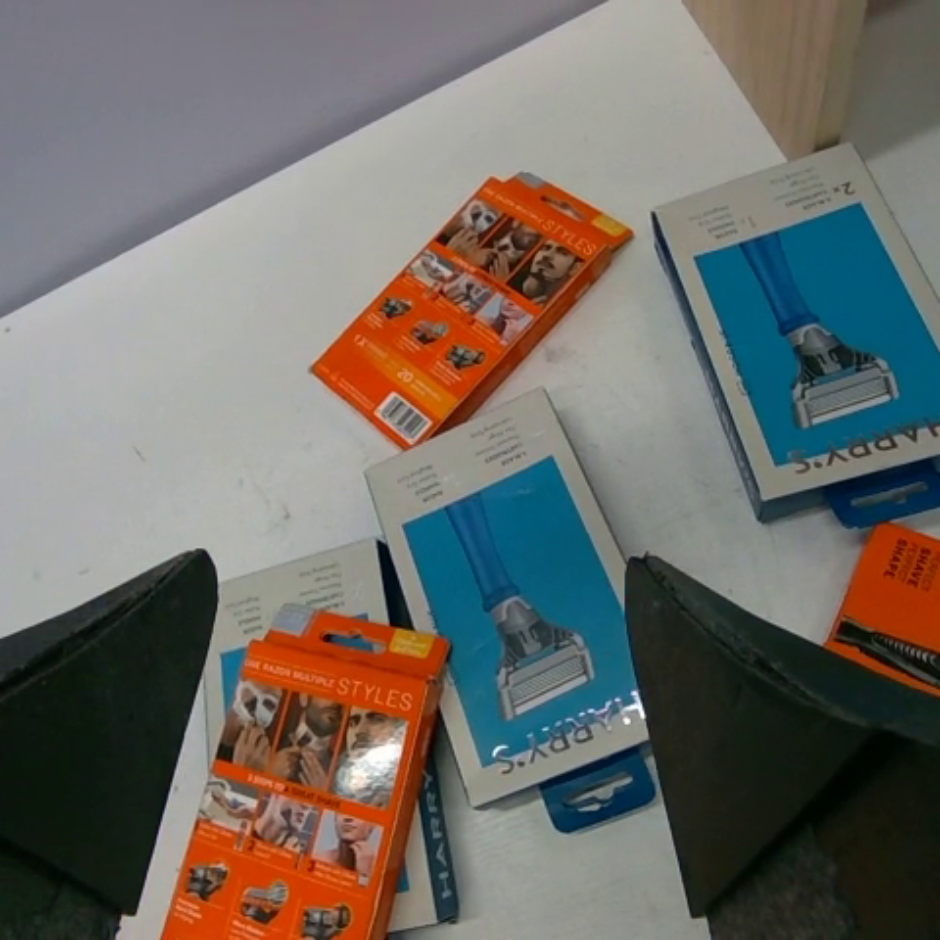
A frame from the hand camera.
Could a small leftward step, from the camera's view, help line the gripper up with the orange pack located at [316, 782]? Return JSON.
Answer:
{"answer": "yes"}
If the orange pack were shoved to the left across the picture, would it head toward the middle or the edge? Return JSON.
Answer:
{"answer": "the edge"}
